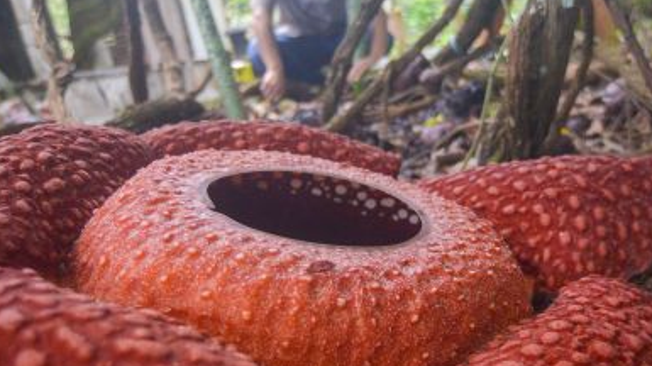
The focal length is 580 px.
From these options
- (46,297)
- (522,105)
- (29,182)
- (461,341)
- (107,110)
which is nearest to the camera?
(46,297)

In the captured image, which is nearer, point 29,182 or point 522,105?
point 29,182

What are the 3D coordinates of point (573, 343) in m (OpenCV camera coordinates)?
(0.49, 0.32, 1.10)

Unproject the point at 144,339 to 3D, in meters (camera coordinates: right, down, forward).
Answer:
(-0.27, 0.24, 0.89)

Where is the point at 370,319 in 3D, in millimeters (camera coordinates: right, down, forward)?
(85, 261, 1095)

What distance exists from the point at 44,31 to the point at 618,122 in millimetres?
3514

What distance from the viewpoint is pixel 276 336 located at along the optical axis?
1077 mm

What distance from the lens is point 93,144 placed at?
5.51 ft

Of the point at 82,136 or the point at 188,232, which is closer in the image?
the point at 188,232

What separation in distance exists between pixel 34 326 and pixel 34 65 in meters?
5.71

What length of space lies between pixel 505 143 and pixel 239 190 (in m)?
1.56

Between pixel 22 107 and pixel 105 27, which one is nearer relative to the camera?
pixel 105 27

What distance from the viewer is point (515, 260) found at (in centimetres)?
158

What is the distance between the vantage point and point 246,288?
1.10 m

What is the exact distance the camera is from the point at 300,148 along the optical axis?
2090 millimetres

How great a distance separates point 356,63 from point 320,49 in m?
0.75

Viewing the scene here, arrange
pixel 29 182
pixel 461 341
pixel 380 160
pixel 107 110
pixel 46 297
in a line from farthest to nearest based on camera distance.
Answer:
1. pixel 107 110
2. pixel 380 160
3. pixel 29 182
4. pixel 461 341
5. pixel 46 297

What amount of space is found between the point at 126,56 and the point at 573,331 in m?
3.70

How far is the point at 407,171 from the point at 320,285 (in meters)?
2.81

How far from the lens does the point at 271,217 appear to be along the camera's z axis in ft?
5.70

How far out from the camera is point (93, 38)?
3.82 m

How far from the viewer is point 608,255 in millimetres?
1567

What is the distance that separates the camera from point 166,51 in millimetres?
4237
